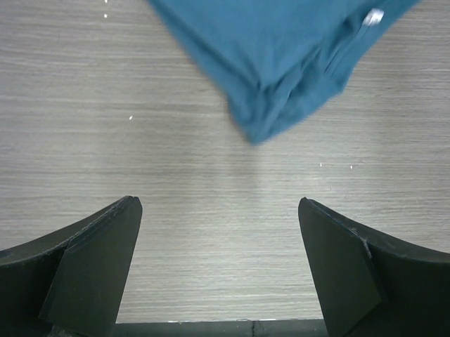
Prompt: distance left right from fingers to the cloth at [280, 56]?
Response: Approximately 2.3 in to the right.

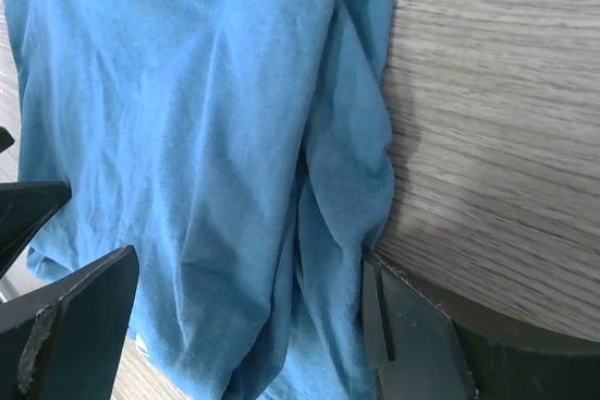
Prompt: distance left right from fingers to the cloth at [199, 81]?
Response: Approximately 0.7 in to the left.

